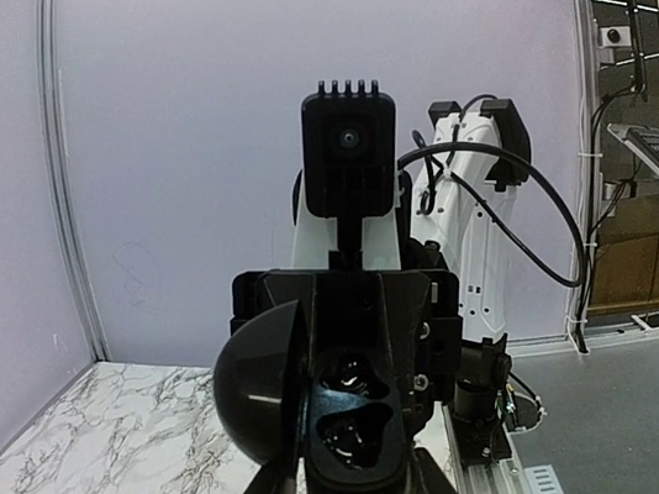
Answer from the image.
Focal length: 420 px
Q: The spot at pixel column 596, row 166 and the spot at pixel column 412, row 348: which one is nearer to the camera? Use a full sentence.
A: The spot at pixel column 596, row 166 and the spot at pixel column 412, row 348 differ in depth, and the closer of them is the spot at pixel column 412, row 348.
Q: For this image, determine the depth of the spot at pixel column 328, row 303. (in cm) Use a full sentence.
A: Along the camera's viewing axis, the spot at pixel column 328, row 303 is 16.9 centimetres out.
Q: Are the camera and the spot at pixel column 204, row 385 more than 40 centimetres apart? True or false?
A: True.
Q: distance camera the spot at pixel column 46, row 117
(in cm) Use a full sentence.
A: Relative to the camera, the spot at pixel column 46, row 117 sits at a depth of 70.6 centimetres.
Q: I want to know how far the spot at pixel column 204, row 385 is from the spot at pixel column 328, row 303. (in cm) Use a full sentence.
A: The real-world distance between the spot at pixel column 204, row 385 and the spot at pixel column 328, row 303 is approximately 61.9 centimetres.
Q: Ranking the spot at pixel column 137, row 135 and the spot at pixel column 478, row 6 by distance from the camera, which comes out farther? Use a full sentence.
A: Out of the spot at pixel column 137, row 135 and the spot at pixel column 478, row 6, the one further from the camera is the spot at pixel column 137, row 135.
